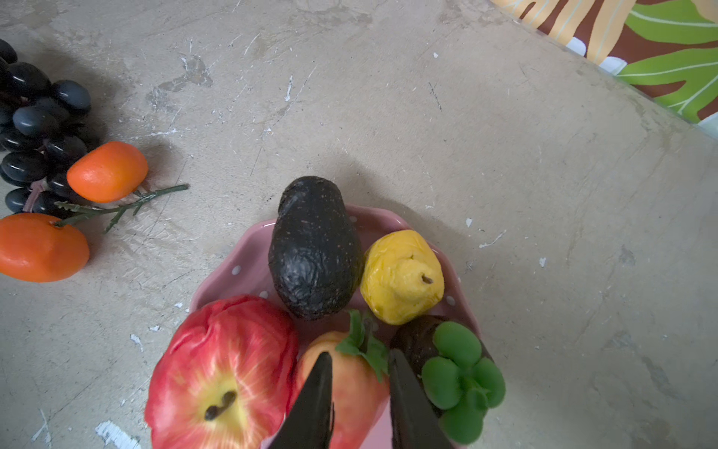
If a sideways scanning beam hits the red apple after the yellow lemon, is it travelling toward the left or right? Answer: Left
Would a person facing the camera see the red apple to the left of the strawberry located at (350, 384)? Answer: No
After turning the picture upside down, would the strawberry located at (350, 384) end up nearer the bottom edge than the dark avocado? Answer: No
